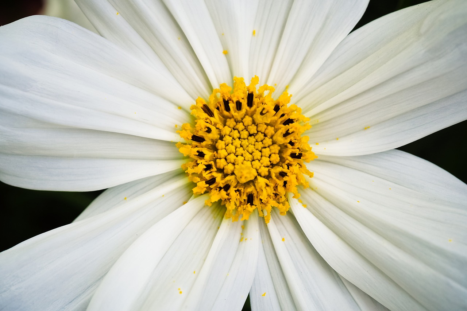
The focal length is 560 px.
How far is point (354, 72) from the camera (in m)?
0.060
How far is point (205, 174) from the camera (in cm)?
6.0
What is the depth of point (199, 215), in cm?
6.1
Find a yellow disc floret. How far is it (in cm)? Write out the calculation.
Location: (247, 149)
Opposite edges: (223, 83), (268, 222)
Size in the image = √((268 − 223)² + (222 − 83)²) = 146 px
Physical size ≈ 1.6 cm
Depth = focal length × physical size / size in the image = 560 × 1.6 / 146 = 6.1 cm
